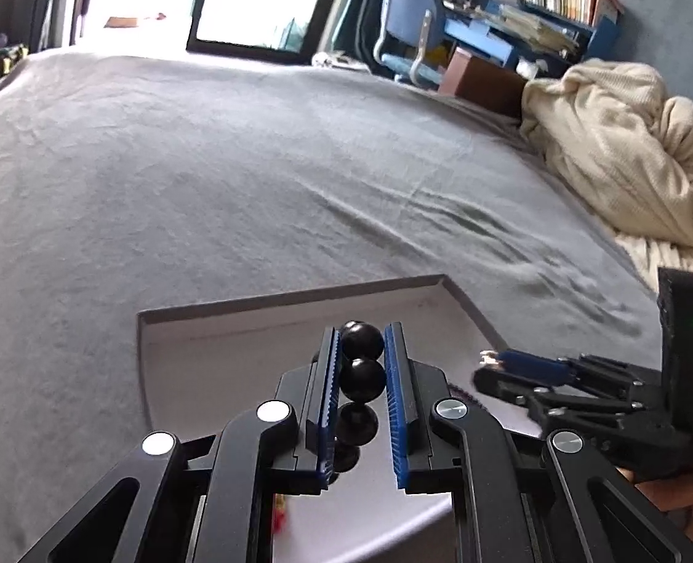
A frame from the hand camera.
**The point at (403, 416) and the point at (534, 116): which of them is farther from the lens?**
The point at (534, 116).

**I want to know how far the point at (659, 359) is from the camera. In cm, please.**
47.7 cm.

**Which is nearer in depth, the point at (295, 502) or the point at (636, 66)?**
The point at (295, 502).

